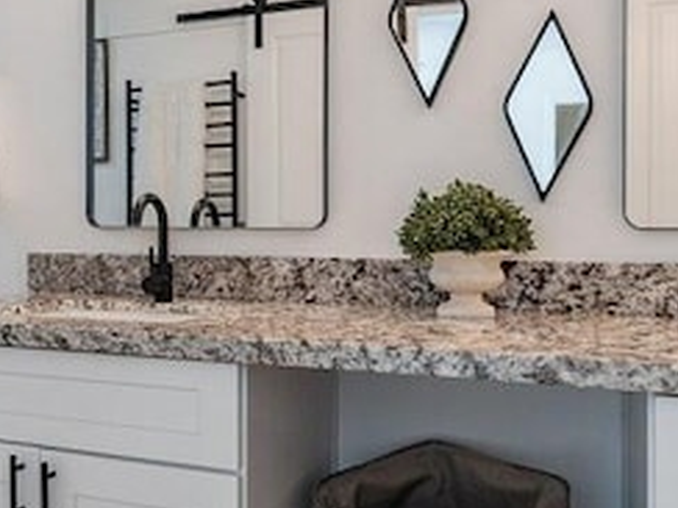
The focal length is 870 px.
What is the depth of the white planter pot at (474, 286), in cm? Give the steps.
Opposite edges: (428, 277), (505, 277)
Real size ≈ 14.0 cm
Apparent size = 505 − 428 = 77 px
Distance = focal length × real size / apparent size = 870 × 14.0 / 77 = 158.2 cm
